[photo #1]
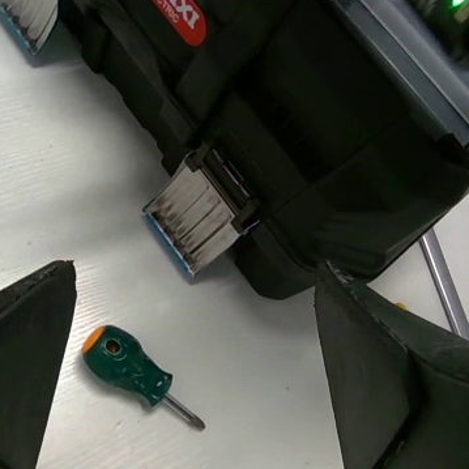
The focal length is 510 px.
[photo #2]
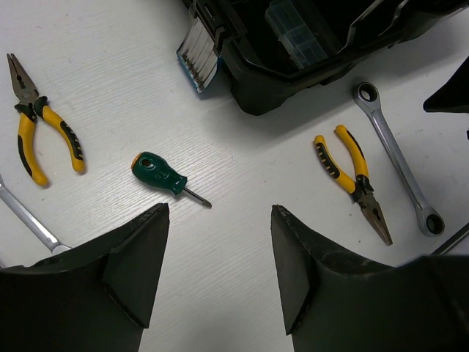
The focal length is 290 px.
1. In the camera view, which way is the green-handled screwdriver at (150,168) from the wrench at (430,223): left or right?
left
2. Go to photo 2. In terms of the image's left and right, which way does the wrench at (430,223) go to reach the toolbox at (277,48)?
left
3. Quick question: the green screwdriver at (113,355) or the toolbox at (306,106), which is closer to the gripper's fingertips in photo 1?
the toolbox
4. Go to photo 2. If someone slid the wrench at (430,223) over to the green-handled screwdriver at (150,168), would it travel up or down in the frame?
up
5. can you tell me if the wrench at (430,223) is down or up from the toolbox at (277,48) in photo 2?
down
